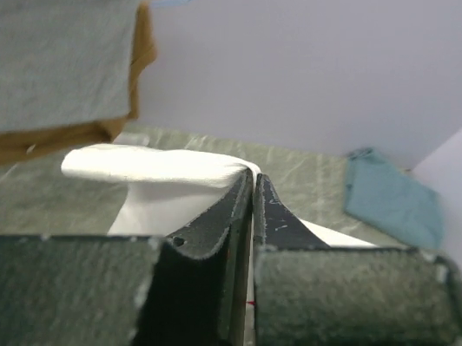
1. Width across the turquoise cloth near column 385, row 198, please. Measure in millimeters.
289 millimeters
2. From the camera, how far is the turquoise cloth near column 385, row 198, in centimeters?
91.5 centimeters
